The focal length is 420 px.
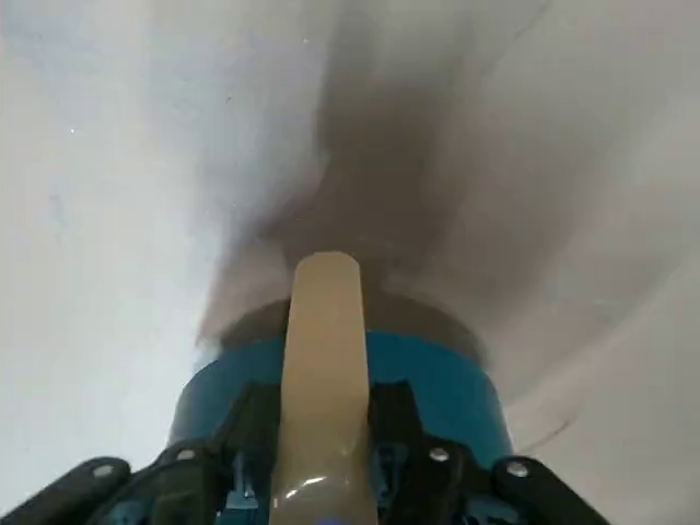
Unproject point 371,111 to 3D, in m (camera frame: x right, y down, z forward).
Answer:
(0.008, -0.069, 0.187)

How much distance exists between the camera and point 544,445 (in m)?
0.40

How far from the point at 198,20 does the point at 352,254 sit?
0.433ft

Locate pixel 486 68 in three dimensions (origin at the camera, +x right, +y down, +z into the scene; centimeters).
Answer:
(5.6, -8.4, 17.7)

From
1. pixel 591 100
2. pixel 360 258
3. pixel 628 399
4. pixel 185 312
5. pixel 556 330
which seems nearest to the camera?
pixel 591 100

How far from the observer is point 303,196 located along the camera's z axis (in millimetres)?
214

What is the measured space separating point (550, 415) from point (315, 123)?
12.70 inches

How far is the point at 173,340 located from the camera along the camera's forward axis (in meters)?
0.28

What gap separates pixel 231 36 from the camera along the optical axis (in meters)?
0.17

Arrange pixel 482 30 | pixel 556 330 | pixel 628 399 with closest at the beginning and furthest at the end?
pixel 482 30 → pixel 556 330 → pixel 628 399

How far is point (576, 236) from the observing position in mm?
238

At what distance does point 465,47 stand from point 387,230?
0.10m

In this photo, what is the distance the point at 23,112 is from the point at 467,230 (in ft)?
0.71

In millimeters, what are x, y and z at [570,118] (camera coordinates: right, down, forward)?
(100, -68, 193)

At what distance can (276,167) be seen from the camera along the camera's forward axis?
0.20 meters

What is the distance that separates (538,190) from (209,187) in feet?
0.55

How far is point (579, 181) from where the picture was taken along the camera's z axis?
214 millimetres

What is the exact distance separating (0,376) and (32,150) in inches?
7.92

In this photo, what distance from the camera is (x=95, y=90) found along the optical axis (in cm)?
17.7

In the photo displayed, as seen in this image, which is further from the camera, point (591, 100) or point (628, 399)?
point (628, 399)

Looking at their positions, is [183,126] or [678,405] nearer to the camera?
[183,126]

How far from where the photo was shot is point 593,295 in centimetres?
27.0

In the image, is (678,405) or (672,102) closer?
(672,102)
